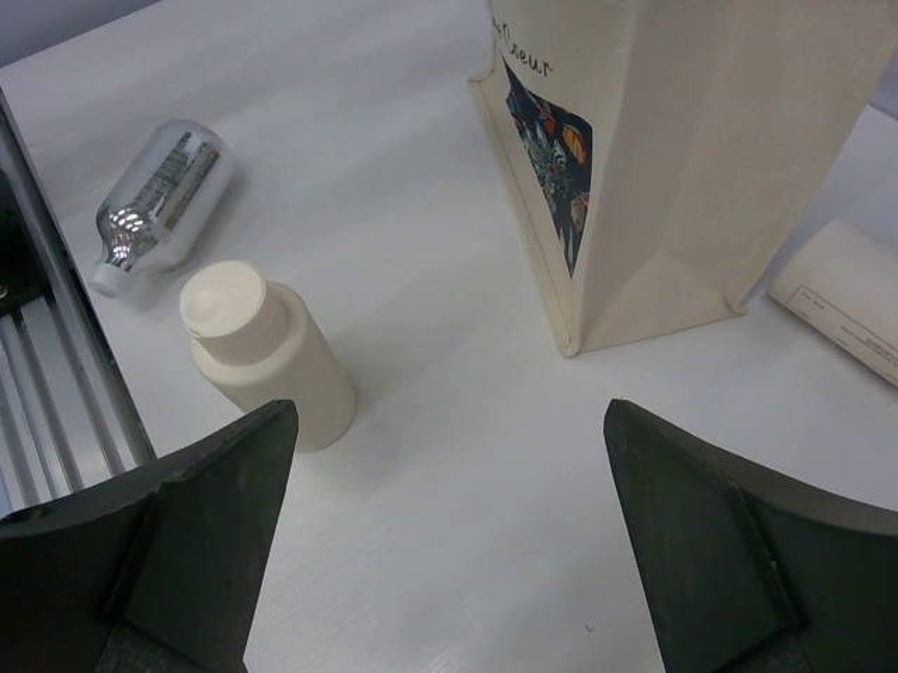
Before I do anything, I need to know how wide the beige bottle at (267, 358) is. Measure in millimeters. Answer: Something like 66 millimeters.
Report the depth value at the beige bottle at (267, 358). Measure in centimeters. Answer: 29.7 centimeters.
